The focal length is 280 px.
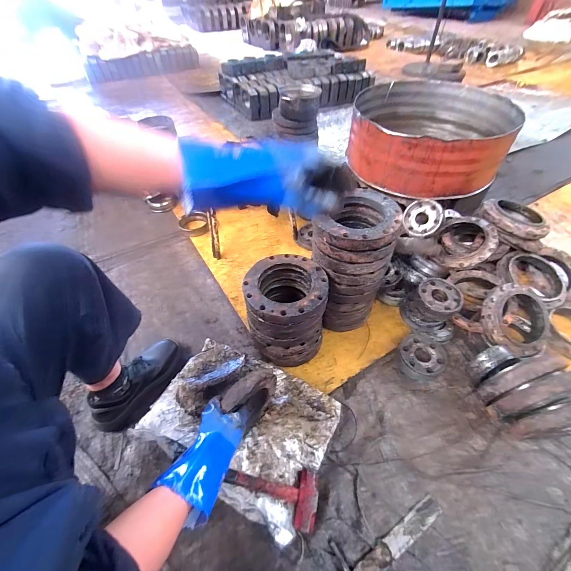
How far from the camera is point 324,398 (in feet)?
2.215

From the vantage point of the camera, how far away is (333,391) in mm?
733

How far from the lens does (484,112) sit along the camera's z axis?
103.5 cm

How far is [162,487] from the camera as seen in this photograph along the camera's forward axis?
386 millimetres

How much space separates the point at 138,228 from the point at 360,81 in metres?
1.936

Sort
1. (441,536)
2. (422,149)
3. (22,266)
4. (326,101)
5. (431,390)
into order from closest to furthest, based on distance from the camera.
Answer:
(22,266) < (441,536) < (431,390) < (422,149) < (326,101)

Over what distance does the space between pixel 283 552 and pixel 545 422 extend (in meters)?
0.587

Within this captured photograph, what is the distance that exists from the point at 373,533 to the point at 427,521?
0.377 ft

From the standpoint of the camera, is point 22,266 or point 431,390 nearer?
point 22,266

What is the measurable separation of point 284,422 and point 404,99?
1310 millimetres

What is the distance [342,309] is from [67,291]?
59.8 cm

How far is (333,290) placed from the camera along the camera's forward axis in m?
0.707

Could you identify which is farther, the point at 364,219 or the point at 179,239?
the point at 179,239

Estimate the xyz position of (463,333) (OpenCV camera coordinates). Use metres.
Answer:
(0.544, 0.146, 0.841)

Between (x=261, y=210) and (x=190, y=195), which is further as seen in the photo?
(x=261, y=210)

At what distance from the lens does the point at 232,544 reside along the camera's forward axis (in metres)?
0.552

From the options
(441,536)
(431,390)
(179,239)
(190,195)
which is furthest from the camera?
(179,239)

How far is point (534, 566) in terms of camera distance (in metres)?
0.529

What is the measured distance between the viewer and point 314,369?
2.548 feet

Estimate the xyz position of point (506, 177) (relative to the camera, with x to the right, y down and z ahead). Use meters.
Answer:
(1.060, -0.517, 1.320)

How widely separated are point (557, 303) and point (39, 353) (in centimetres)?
124.7

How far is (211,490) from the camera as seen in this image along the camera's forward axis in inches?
16.14

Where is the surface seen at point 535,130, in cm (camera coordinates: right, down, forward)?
(146.7, -90.7, 161.4)
